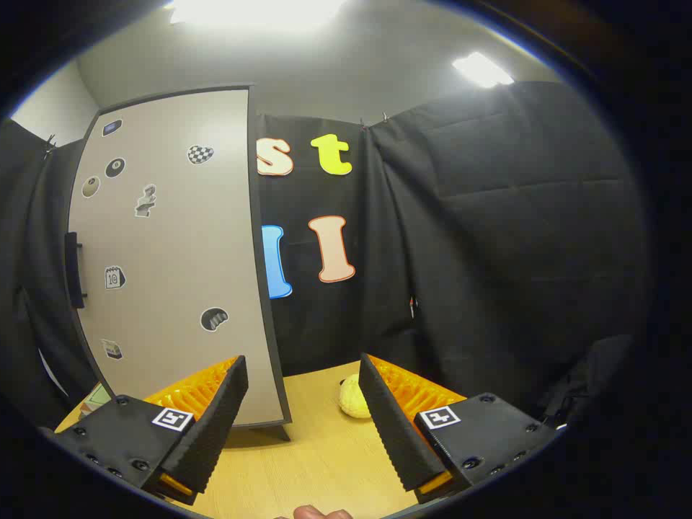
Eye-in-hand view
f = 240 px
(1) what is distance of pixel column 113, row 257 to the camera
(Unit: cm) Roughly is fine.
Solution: ~23 centimeters
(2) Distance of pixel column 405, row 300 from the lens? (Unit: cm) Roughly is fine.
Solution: ~94 centimeters
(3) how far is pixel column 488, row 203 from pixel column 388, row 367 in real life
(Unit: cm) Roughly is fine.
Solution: ~81 centimeters
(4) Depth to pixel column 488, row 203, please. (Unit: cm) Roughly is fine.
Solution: ~69 centimeters
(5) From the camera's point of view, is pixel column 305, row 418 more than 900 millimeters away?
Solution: no
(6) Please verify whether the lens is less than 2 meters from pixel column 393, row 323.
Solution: yes
